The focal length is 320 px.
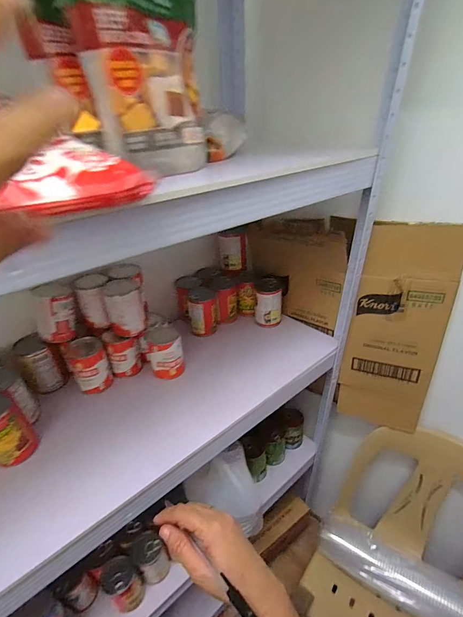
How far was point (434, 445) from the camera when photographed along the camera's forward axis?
2.719ft

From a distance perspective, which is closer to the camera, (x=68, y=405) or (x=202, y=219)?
(x=202, y=219)

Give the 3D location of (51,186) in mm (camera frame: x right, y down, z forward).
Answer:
(-141, -91, 262)

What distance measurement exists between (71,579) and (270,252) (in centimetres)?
88.7

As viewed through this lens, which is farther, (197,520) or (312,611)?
(312,611)

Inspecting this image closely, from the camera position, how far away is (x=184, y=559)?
0.28 metres

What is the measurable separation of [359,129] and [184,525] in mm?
765

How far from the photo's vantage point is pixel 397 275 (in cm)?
68.7

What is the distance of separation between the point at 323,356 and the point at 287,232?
313mm

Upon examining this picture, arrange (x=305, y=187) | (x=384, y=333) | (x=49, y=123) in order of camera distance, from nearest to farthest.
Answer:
(x=49, y=123) → (x=305, y=187) → (x=384, y=333)

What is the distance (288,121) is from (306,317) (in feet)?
1.49

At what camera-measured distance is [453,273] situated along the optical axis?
2.094 ft

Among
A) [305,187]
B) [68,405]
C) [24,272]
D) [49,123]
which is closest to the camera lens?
[49,123]

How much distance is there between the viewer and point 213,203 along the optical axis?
0.41 m

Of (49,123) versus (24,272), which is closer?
(49,123)

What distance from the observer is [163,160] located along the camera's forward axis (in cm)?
40.6

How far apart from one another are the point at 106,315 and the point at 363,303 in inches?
22.68

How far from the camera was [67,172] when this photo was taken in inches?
10.71

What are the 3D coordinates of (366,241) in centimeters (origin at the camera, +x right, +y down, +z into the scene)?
(26.4, -12.3, 65.1)

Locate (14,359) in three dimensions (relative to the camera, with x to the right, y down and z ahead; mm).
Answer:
(-436, 108, 624)

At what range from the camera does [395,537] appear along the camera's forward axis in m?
0.87

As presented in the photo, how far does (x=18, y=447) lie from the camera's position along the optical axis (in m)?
0.52

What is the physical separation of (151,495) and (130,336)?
1.059 ft
